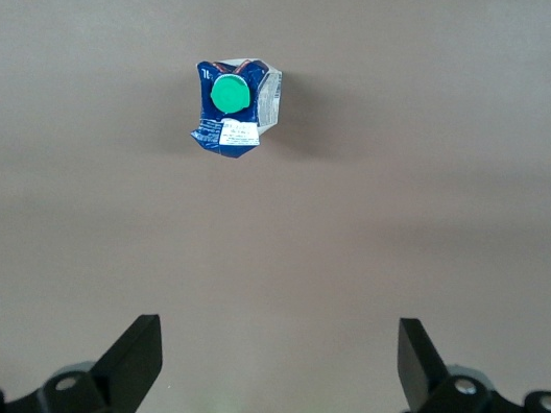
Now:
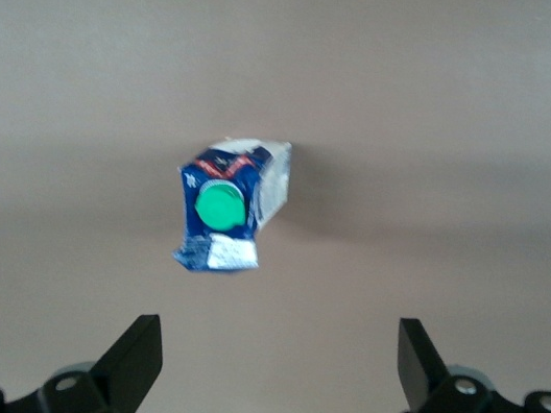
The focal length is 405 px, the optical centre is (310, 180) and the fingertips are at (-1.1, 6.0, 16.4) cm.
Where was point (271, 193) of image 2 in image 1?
[265, 109]
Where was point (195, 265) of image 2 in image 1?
[209, 143]
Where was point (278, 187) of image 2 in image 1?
[270, 106]
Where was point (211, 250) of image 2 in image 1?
[222, 132]
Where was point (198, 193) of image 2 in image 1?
[213, 84]
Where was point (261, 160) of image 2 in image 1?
[262, 67]
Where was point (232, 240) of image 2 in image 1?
[240, 123]
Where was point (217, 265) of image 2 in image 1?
[227, 142]
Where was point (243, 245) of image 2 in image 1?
[249, 127]
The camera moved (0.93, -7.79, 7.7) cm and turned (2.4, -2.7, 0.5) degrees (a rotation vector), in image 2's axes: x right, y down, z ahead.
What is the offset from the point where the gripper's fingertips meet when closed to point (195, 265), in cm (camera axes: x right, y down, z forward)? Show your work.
Same point in image 1: (209, 143)
Lens distortion: small
Without the rotation = (209, 143) rotated by (-2.4, 2.7, -0.5) degrees = (229, 161)
Disparity in y = 161 − 265 = -104 px
Pixels from centre = 161 − 180 = -19 px
Depth = (focal length × move down − pixels from centre × move ahead) / disparity = (405 × (-7.79) − (-19) × 7.7) / (-104) = (-3154.95 − (-146.3)) / (-104) = -3008.65 / (-104) = 28.9 cm
Right of the camera = (x − centre x) × depth / focal length = (195 − 310) × 28.9 / 405 = -8.2 cm
Down from the camera = (y − centre y) × depth / focal length = (265 − 180) × 28.9 / 405 = 6.1 cm
Offset = (right, down, depth) − fingertips = (-8.2, 6.1, 28.9) − (-1.1, 6.0, 16.4) = (-7.1, 0.1, 12.5) cm
Is that point where the fingertips would close? no
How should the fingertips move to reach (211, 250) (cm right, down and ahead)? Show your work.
Same point in image 1: (222, 132)
Lens distortion: small
Without the rotation = (222, 132) rotated by (-2.4, 2.7, -0.5) degrees = (242, 150)
Disparity in y = 150 − 250 = -100 px
Pixels from centre = 150 − 180 = -30 px
Depth = (focal length × move down − pixels from centre × move ahead) / disparity = (405 × (-7.79) − (-30) × 7.7) / (-100) = (-3154.95 − (-231)) / (-100) = -2923.95 / (-100) = 29.2 cm
Right of the camera = (x − centre x) × depth / focal length = (211 − 310) × 29.2 / 405 = -7.1 cm
Down from the camera = (y − centre y) × depth / focal length = (250 − 180) × 29.2 / 405 = 5.0 cm
Offset = (right, down, depth) − fingertips = (-7.1, 5.0, 29.2) − (-1.1, 6.0, 16.4) = (-6.0, -1.0, 12.8) cm
Is that point where the fingertips would close? no
